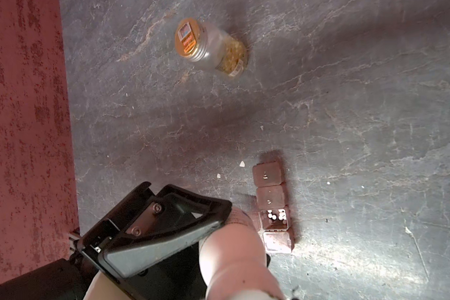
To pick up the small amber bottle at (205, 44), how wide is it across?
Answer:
4.9 cm
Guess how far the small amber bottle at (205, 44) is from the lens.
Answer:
26.9 cm
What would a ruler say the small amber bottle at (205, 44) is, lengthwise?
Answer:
9.6 cm
